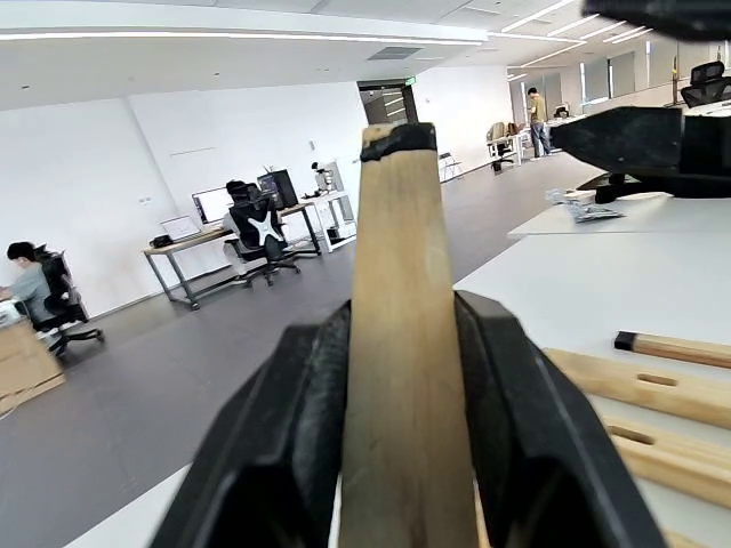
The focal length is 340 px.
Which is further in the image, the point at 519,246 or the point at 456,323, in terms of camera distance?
the point at 519,246

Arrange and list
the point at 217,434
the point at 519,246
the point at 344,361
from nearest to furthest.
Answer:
1. the point at 217,434
2. the point at 344,361
3. the point at 519,246

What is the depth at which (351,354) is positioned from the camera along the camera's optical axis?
8.2 cm

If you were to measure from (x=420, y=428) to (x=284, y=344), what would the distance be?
1.33 inches

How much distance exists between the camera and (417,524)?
2.64 inches

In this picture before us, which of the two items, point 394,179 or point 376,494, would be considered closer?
point 376,494

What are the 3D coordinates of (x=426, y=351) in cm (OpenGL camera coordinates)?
(1.1, -1.4, -8.1)

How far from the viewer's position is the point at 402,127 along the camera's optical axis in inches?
4.20

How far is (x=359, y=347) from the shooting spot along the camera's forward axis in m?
0.083

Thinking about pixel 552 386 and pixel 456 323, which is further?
pixel 456 323

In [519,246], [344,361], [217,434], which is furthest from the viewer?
[519,246]

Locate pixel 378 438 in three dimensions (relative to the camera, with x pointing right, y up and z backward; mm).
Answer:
(0, -31, -73)

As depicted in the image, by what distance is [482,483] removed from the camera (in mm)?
67

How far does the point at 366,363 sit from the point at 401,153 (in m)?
0.063

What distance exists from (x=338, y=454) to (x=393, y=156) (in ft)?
0.269

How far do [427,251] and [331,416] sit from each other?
0.048 meters

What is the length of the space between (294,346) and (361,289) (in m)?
0.026

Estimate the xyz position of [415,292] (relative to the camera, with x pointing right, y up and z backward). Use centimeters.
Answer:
(0.9, 0.0, -8.8)

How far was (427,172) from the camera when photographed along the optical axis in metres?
0.102

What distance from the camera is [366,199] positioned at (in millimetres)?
102

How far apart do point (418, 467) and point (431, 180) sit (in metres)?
0.075

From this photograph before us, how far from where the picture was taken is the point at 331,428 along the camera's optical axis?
2.75 inches

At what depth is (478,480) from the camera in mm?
69
